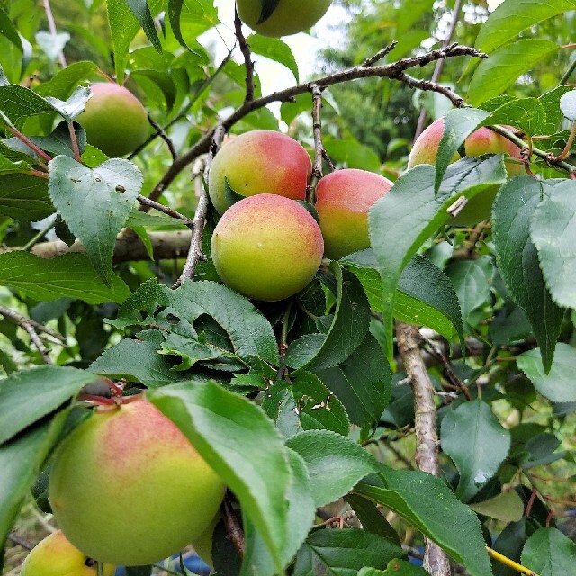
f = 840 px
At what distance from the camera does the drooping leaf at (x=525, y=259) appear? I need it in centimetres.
28.4
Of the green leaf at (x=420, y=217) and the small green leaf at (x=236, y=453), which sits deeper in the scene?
green leaf
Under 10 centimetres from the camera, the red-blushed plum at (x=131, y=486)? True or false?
False.
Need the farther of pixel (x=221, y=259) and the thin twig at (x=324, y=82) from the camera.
thin twig at (x=324, y=82)
